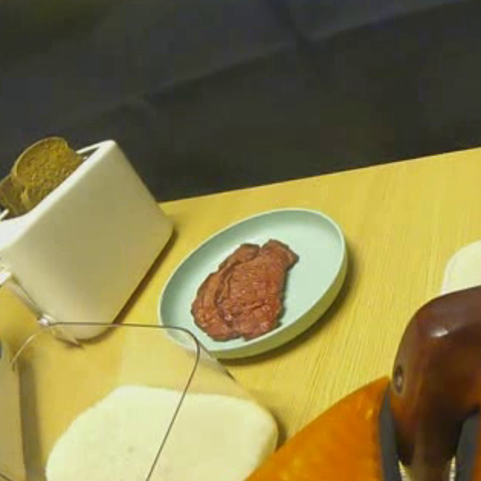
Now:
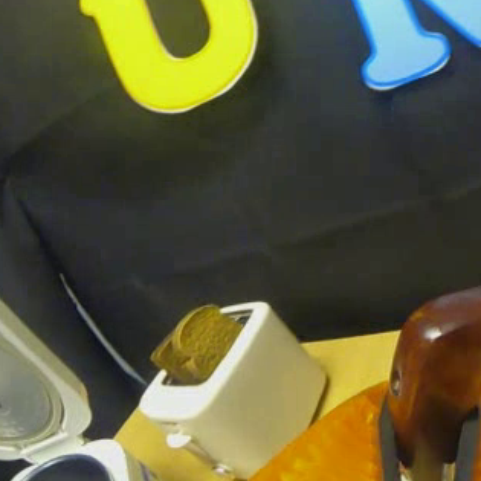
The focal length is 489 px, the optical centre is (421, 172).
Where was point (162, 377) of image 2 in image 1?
[3, 216]
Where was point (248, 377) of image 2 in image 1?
[74, 209]
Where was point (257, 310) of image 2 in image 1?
[103, 147]
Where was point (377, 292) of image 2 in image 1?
[240, 147]
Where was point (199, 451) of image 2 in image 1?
[21, 293]
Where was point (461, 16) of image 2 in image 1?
out of view
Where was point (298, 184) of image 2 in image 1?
[168, 33]
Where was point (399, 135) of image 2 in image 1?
out of view
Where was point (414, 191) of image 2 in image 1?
[273, 39]
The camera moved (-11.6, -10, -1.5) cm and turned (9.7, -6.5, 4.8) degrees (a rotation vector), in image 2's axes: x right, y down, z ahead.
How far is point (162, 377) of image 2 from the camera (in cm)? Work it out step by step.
In image 1: (3, 216)
Lens distortion: too large to triangulate
Estimated depth ≈ 45.3 cm
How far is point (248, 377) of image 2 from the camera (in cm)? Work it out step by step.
In image 1: (74, 209)
Lens distortion: too large to triangulate
Estimated depth ≈ 47.5 cm
